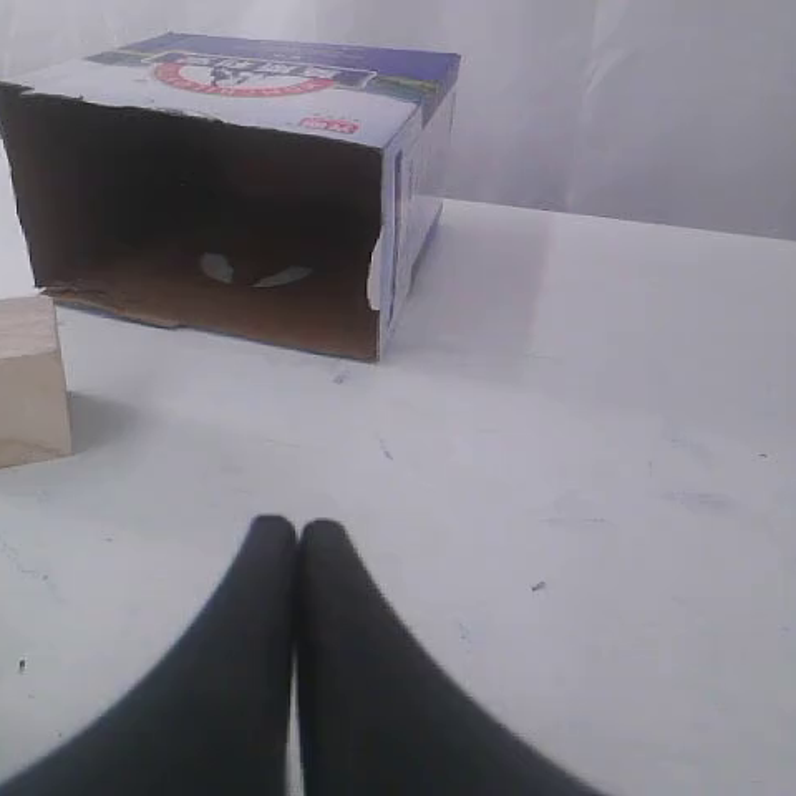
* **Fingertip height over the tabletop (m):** 0.17
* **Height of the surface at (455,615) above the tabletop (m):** 0.00
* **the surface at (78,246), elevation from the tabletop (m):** 0.02
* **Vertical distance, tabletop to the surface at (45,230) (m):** 0.05
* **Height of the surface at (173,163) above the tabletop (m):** 0.04
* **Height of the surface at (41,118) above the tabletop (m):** 0.11
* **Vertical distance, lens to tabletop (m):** 0.26
